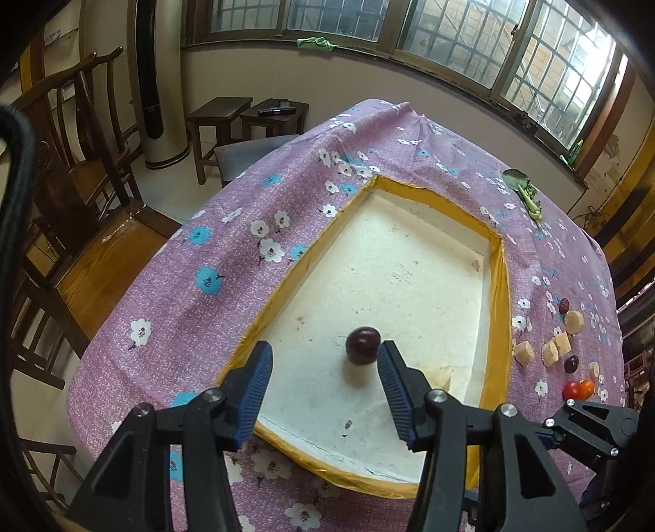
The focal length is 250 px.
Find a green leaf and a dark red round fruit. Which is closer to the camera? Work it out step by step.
Green leaf: pixel (515, 178), depth ≈ 47.2 cm
Dark red round fruit: pixel (362, 342), depth ≈ 17.6 cm
Depths: 17.6 < 47.2
Answer: dark red round fruit
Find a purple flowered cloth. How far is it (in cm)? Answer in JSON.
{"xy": [178, 324], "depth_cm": 17.1}
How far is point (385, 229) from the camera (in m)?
0.279
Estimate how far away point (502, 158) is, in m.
0.988
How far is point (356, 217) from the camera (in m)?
0.280
